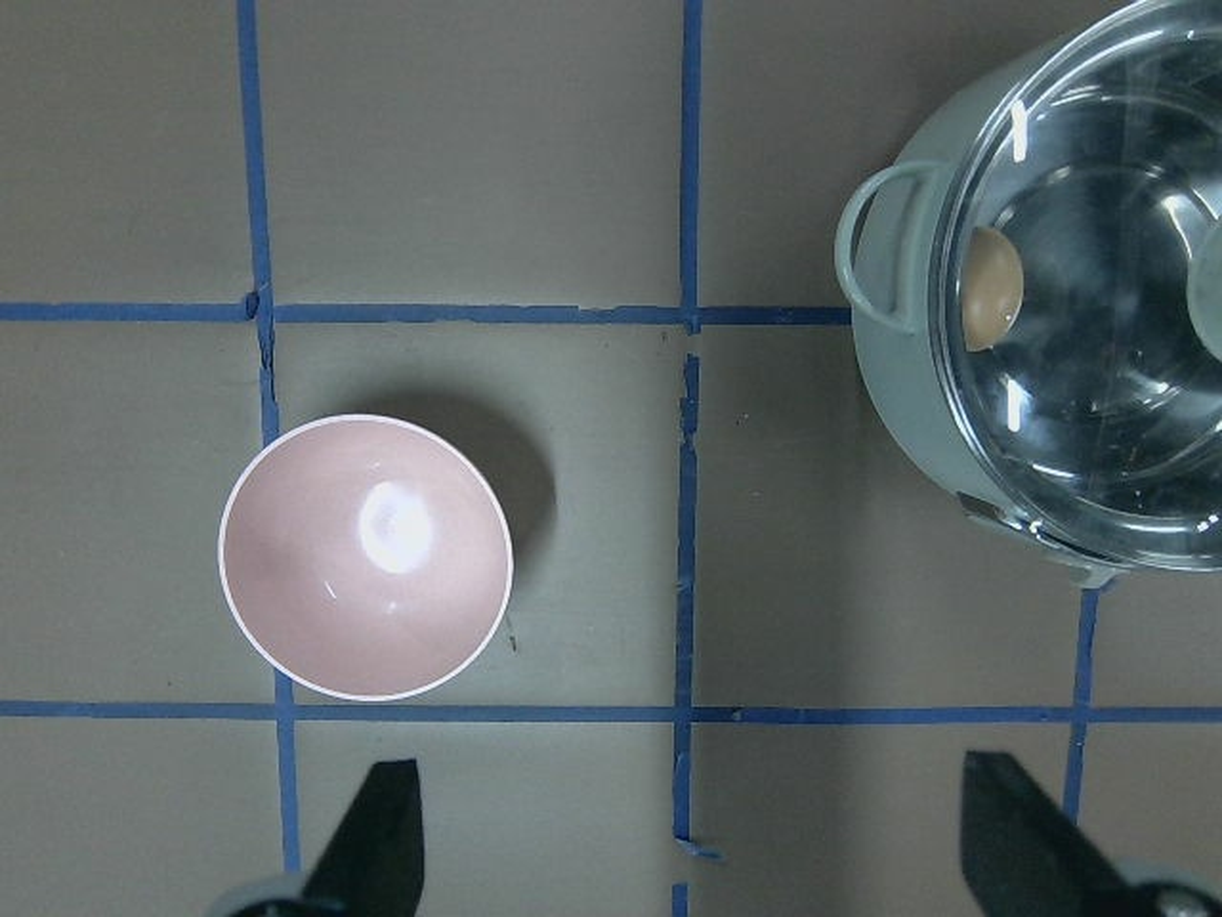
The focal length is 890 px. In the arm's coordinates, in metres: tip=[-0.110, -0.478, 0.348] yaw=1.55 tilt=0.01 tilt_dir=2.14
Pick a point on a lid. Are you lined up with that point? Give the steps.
Lid: pixel (1075, 325)
Going straight down, the gripper lands at: (638, 494)
Offset right in the image ≈ 0.231 m
Offset up in the image ≈ 0.091 m
Image right, in the arm's axes = (cos(yaw), sin(yaw)) = (cos(1.55), sin(1.55)) = (0.021, 1.000)
Image up, in the arm's axes = (-sin(yaw), cos(yaw)) = (-1.000, 0.021)
Move = offset right · image right + offset up · image up = 0.231 · (0.021, 1.000) + 0.091 · (-1.000, 0.021) = (-0.086, 0.233) m
Target = tip + move = (-0.110, -0.478) + (-0.086, 0.233) = (-0.196, -0.245) m
Length of the move = √((-0.086)² + 0.233²) = 0.248 m
Lined up (within 0.02 m)? 0.248 ≥ 0.02, so no
